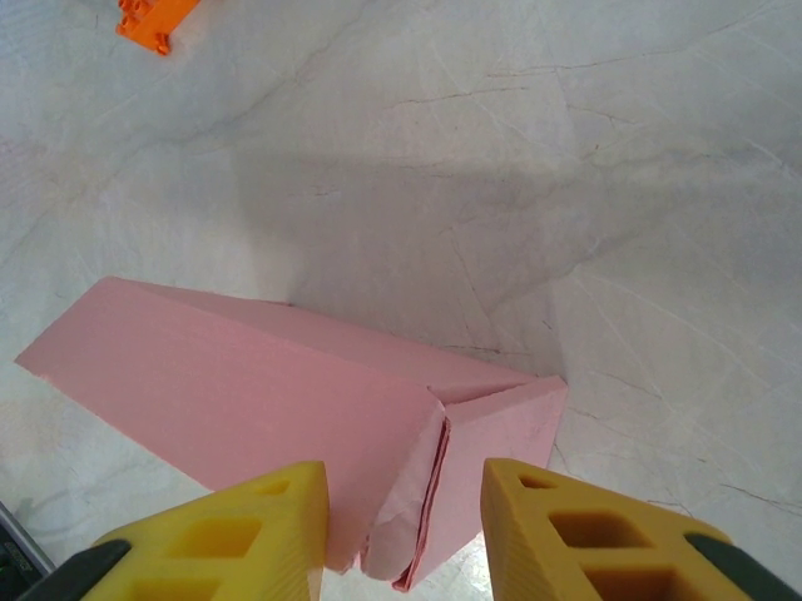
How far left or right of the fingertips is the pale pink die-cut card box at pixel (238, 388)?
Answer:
Left: 0.04 m
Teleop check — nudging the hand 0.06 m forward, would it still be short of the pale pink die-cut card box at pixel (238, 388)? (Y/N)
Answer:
N
